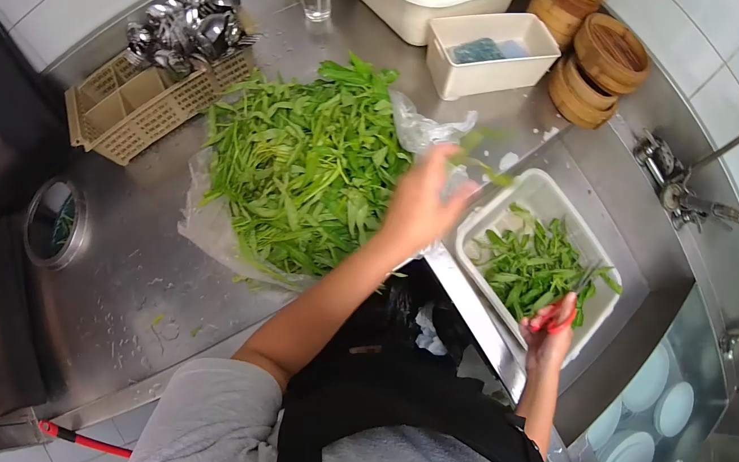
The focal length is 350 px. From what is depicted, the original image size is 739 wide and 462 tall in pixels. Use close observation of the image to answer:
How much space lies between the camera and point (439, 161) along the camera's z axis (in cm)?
36.3

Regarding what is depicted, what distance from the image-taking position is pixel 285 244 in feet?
1.559

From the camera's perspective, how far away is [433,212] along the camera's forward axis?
14.86 inches

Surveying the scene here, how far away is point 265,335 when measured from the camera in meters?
0.373

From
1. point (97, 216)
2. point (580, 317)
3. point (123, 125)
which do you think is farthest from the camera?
point (580, 317)

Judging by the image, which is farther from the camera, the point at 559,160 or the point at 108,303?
the point at 559,160

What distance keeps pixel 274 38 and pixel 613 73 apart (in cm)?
73.8

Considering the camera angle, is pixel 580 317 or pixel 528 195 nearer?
pixel 580 317

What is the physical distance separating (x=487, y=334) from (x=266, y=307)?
0.361m

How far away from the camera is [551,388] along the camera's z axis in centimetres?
39.8

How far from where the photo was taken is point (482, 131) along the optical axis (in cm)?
66.5

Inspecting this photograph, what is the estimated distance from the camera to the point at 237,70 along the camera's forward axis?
586mm

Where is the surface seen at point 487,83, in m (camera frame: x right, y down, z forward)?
(0.257, -0.307, 0.663)

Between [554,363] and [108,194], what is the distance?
2.807 ft

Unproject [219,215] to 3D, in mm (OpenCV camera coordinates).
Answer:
(-233, -22, 509)

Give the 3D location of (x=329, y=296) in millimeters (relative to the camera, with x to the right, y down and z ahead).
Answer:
(-44, 75, 387)

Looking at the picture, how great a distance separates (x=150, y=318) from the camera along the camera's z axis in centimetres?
52.8

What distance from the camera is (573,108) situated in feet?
2.085

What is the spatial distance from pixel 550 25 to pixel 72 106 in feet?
3.327

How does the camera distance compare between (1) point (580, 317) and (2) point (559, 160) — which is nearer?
(1) point (580, 317)

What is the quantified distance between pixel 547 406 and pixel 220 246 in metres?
0.531

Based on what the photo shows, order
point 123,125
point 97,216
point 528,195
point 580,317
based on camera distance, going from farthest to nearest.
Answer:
point 528,195 > point 580,317 > point 97,216 > point 123,125

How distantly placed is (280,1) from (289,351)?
78.3 centimetres
